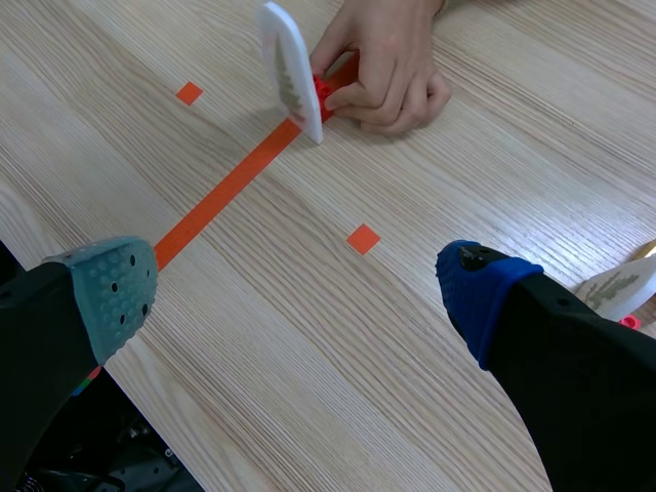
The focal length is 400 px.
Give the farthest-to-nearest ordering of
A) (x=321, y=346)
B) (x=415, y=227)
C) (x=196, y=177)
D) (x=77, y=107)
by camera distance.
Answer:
1. (x=77, y=107)
2. (x=196, y=177)
3. (x=415, y=227)
4. (x=321, y=346)

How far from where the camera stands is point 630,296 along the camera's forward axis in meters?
0.202

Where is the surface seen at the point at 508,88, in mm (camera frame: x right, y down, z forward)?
(152, -135, 345)

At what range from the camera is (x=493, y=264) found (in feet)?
0.309

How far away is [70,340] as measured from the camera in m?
0.090

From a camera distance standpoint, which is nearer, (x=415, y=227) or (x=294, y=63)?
(x=294, y=63)

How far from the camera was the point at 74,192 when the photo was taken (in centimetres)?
35.6

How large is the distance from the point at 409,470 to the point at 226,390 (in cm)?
14.0

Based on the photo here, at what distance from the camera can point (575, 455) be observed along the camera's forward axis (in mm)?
72

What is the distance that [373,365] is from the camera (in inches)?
11.40

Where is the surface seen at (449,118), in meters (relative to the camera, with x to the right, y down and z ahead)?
(0.099, -0.108, 0.342)

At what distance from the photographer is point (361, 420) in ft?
0.917

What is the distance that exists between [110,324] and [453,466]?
249mm

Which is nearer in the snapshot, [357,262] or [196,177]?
[357,262]

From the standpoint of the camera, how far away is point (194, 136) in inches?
14.21

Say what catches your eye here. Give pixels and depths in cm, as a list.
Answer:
- card [289,73]: 28.7 cm

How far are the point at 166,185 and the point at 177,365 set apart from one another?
0.154m

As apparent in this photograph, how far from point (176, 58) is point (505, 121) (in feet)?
1.030
